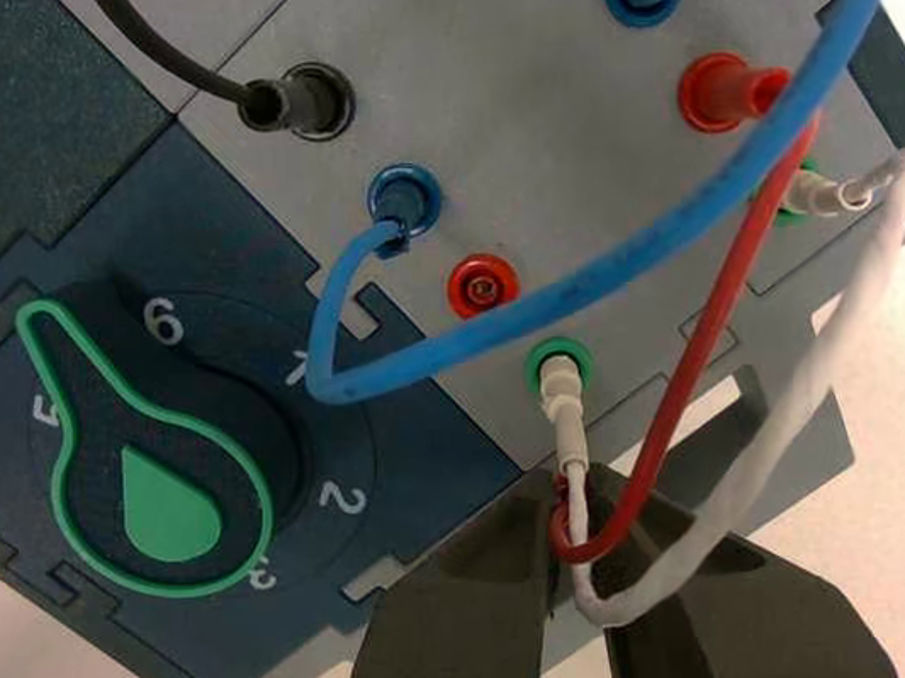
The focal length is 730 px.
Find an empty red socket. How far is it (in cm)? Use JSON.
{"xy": [483, 286], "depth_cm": 14.4}
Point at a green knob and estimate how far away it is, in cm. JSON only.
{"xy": [140, 469], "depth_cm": 13.3}
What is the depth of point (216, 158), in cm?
13.4
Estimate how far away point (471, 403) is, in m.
0.154
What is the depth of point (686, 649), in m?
0.078
